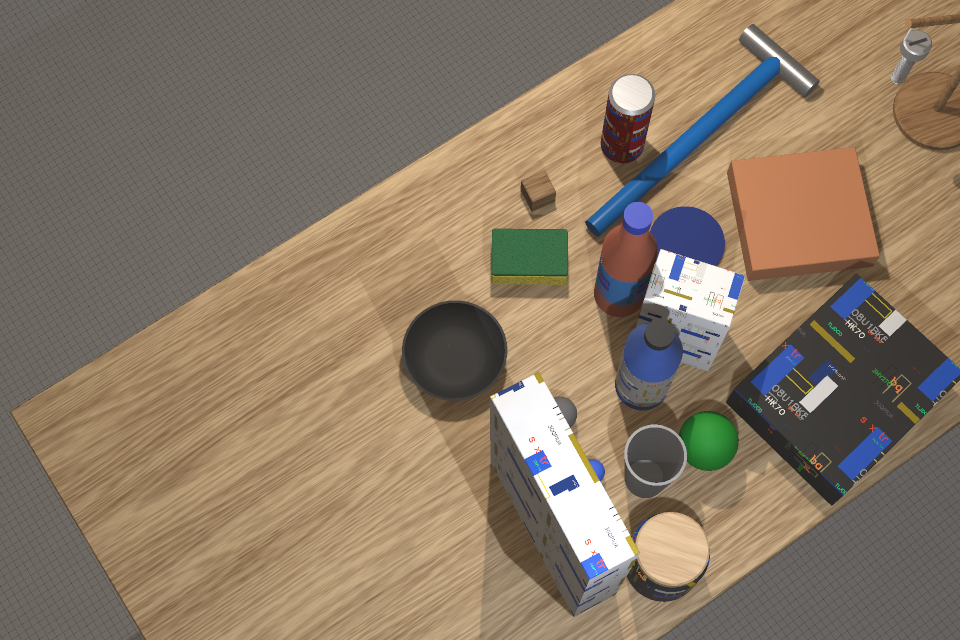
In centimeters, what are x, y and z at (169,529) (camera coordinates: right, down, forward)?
(-34.6, 23.4, 157.1)

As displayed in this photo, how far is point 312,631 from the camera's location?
5.031ft

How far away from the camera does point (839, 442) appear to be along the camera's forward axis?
5.040 feet

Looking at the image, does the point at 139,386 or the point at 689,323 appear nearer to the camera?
the point at 689,323

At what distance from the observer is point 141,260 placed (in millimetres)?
2626

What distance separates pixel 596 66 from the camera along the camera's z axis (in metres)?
1.76

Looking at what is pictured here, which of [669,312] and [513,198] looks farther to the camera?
[513,198]

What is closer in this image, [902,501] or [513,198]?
[513,198]

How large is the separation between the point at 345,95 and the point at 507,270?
3.946ft

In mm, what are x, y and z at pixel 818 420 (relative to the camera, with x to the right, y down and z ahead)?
(371, 110, 1544)

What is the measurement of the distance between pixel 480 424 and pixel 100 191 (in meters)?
1.34

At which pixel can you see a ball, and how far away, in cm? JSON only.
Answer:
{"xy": [709, 440], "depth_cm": 153.2}

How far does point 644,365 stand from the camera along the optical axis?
1.48 m

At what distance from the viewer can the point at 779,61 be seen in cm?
172.9

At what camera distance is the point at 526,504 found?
1.46 m

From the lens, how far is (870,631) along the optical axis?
2393 mm

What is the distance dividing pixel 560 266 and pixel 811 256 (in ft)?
0.96

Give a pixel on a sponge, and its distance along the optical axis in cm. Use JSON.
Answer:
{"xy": [530, 256], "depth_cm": 163.7}

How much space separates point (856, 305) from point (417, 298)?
19.81 inches
